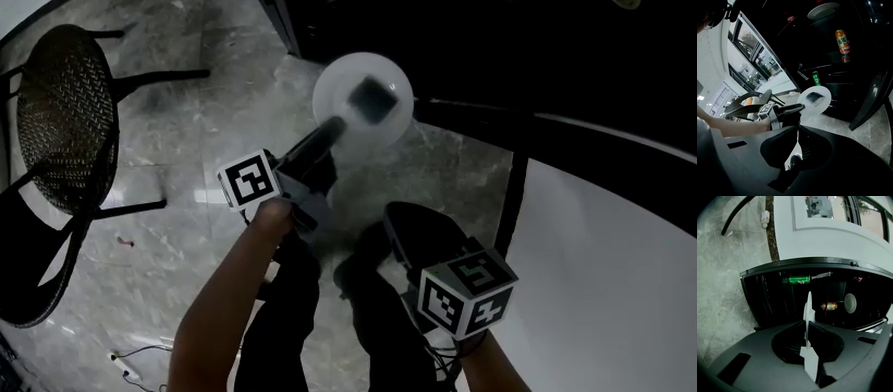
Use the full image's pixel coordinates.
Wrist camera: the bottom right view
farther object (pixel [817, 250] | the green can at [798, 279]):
pixel [817, 250]
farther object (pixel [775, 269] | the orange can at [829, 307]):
the orange can at [829, 307]
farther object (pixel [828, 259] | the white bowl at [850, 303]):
the white bowl at [850, 303]
